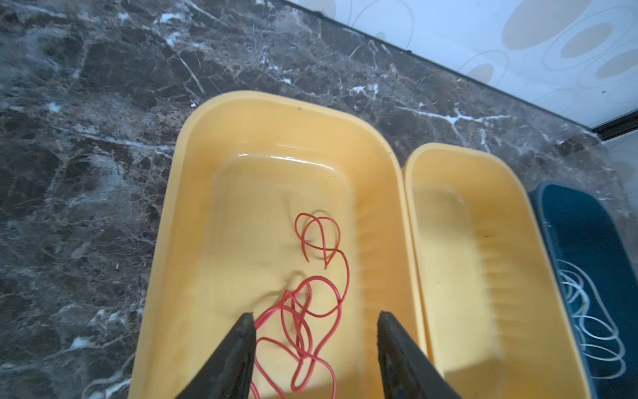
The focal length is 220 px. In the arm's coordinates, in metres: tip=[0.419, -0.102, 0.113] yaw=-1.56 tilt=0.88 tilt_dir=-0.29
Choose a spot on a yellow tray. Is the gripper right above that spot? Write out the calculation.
Yellow tray: at (501, 345)
Spot straight below the gripper: (273, 310)
Offset right in the picture: about 0.251 m
Offset up in the picture: about -0.041 m
Picture right, in the arm's axes = (cos(yaw), sin(yaw)) = (cos(-1.56), sin(-1.56)) = (0.011, -1.000)
Picture up, in the arm's axes = (-sin(yaw), cos(yaw)) = (1.000, 0.011)
Move = offset right * picture right + offset up * picture up = 0.251 * (0.011, -1.000) + (-0.041) * (1.000, 0.011) = (-0.038, -0.251) m
Goal = tip + move = (0.419, -0.102) + (-0.038, -0.251) = (0.381, -0.353) m
Distance to move = sqrt((-0.038)^2 + (-0.251)^2) = 0.254 m
Lined up (within 0.02 m)? 0.254 >= 0.02, so no
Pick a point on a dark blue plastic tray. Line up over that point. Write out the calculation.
Dark blue plastic tray: at (575, 206)
Spot straight below the gripper: (273, 310)
Offset right in the picture: about 0.393 m
Offset up in the picture: about 0.111 m
Picture right, in the arm's axes = (cos(yaw), sin(yaw)) = (cos(-1.56), sin(-1.56)) = (0.011, -1.000)
Picture up, in the arm's axes = (-sin(yaw), cos(yaw)) = (1.000, 0.011)
Move = offset right * picture right + offset up * picture up = 0.393 * (0.011, -1.000) + 0.111 * (1.000, 0.011) = (0.115, -0.392) m
Goal = tip + move = (0.419, -0.102) + (0.115, -0.392) = (0.534, -0.494) m
Distance to move = sqrt(0.115^2 + (-0.392)^2) = 0.409 m
Lined up before the move (within 0.02 m)? 0.409 >= 0.02, so no
